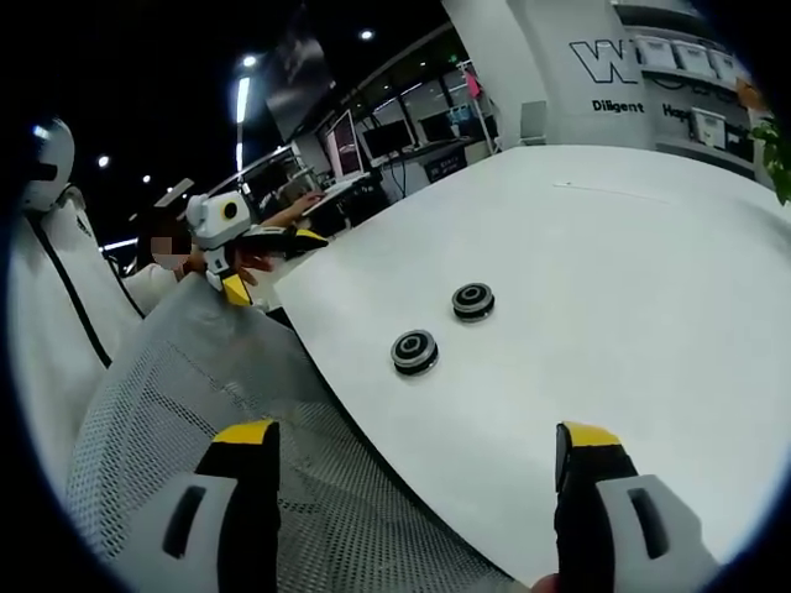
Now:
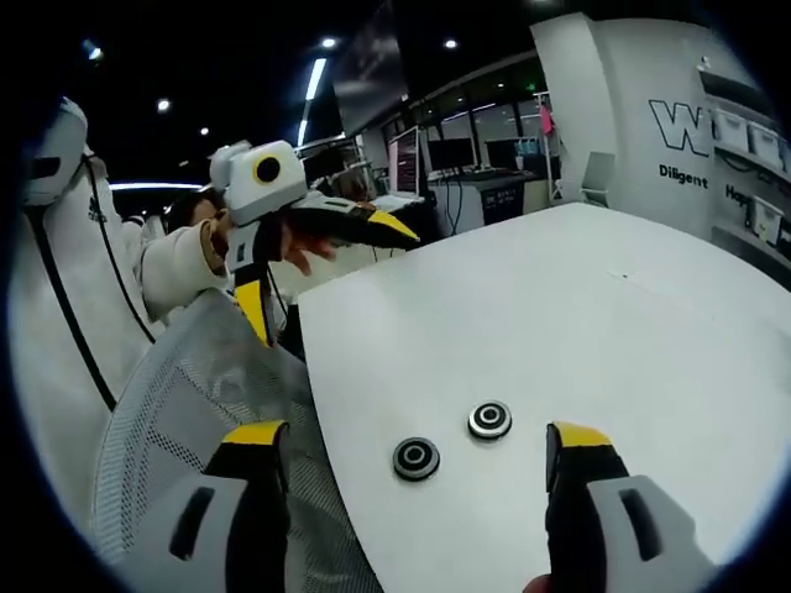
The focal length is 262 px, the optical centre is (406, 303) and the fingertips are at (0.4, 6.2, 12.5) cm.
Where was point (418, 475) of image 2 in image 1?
[418, 361]
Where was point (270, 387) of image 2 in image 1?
[260, 349]
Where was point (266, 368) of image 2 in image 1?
[254, 337]
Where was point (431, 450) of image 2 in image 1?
[426, 336]
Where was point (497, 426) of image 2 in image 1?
[480, 300]
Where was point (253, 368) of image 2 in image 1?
[241, 336]
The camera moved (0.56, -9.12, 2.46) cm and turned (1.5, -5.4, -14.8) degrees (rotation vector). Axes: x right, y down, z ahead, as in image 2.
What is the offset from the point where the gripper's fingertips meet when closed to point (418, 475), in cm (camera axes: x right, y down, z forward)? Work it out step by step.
Same point in image 1: (418, 361)
Lens distortion: too large to triangulate
Estimated depth ≈ 19.2 cm
Right of the camera ≈ 1.1 cm
Down from the camera ≈ 14.9 cm
From the fingertips = (right, down, depth) - fingertips = (1.1, 14.9, 19.2) - (0.4, 6.2, 12.5) = (0.7, 8.7, 6.7) cm
Would the fingertips close on that exact spot? no
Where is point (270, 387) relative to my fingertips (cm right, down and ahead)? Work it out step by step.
Same point in image 1: (260, 349)
Lens distortion: too large to triangulate
Estimated depth ≈ 29.4 cm
Right of the camera ≈ -17.6 cm
Down from the camera ≈ 10.9 cm
From the fingertips = (right, down, depth) - fingertips = (-17.6, 10.9, 29.4) - (0.4, 6.2, 12.5) = (-18.0, 4.7, 16.9) cm
Would the fingertips close on that exact spot? no
